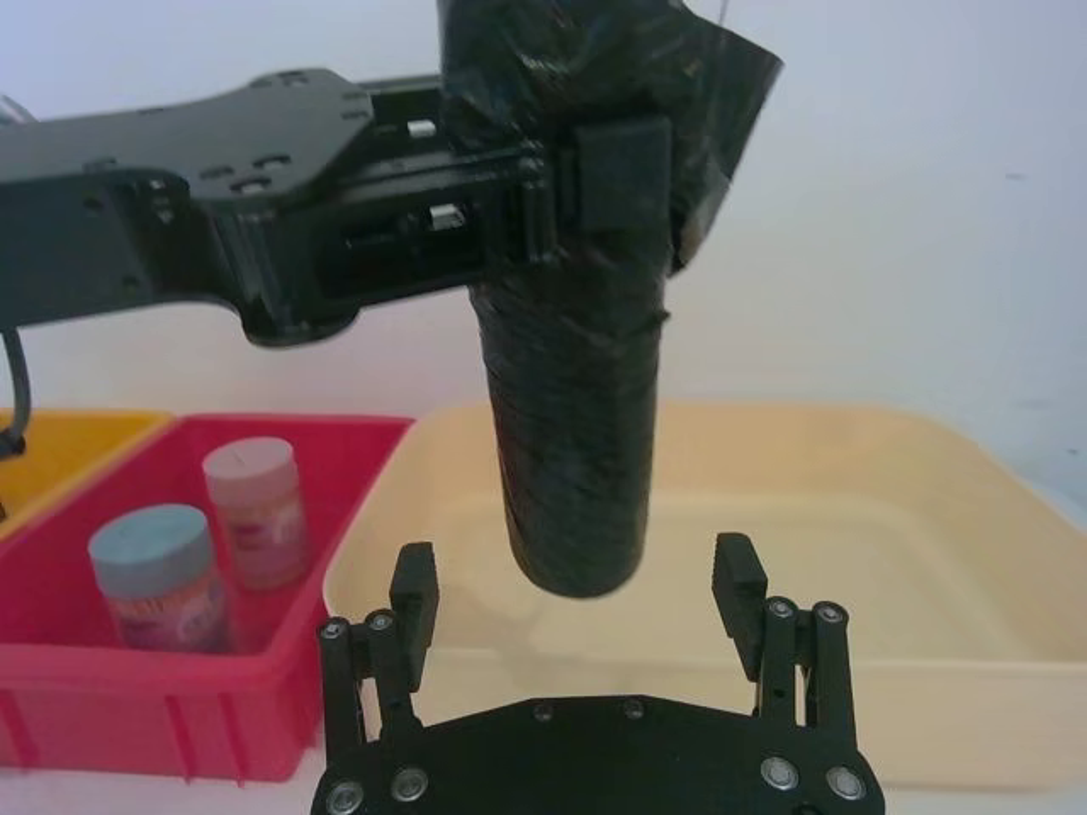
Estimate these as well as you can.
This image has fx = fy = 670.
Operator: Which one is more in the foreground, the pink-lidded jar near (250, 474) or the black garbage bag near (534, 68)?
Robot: The black garbage bag is nearer the lens.
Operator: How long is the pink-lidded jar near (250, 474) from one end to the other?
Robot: I'd guess 9.0 cm.
